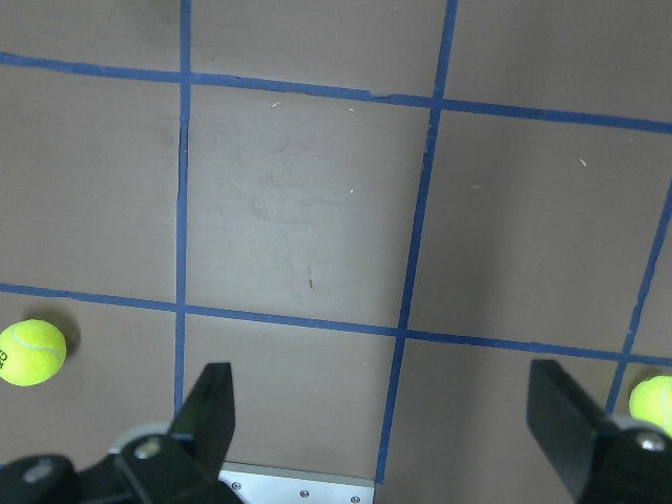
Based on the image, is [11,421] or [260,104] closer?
[260,104]

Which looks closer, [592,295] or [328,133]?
[328,133]

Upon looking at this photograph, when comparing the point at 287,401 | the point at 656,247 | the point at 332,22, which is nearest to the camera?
the point at 332,22

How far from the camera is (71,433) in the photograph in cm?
58.1

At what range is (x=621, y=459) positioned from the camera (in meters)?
0.09

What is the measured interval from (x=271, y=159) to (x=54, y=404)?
0.39 m

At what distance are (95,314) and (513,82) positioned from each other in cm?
49.3

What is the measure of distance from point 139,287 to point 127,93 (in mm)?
198

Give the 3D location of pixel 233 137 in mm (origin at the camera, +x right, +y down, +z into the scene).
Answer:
(-108, -111, 479)

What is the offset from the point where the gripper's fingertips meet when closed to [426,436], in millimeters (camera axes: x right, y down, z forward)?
(83, 174, 404)

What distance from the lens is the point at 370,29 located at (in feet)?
1.47

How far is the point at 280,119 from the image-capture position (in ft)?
1.55

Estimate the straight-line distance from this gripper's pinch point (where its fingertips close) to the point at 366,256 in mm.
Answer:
349

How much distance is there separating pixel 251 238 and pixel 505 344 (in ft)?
0.96

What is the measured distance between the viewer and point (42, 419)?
578 millimetres

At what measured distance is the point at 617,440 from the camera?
0.10 meters

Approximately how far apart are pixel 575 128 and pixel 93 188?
1.566 feet

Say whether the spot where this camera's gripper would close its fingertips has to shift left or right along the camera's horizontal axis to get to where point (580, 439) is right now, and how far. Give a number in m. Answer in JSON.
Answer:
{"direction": "right", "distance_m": 0.042}

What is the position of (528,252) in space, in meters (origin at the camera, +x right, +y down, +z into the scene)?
(0.187, 0.002, 0.498)

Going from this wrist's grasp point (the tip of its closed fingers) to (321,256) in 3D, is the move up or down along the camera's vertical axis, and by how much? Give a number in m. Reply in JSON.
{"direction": "up", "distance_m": 0.032}

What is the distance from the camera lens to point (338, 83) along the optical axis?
0.46m

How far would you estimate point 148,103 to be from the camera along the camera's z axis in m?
0.47

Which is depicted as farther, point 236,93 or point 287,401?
point 287,401

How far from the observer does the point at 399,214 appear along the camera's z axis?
1.617ft

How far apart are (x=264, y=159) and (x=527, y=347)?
34.0cm

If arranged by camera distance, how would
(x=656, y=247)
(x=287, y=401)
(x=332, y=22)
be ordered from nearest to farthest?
1. (x=332, y=22)
2. (x=656, y=247)
3. (x=287, y=401)

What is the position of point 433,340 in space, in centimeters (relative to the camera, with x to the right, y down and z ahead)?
(9.5, 9.7, 53.0)
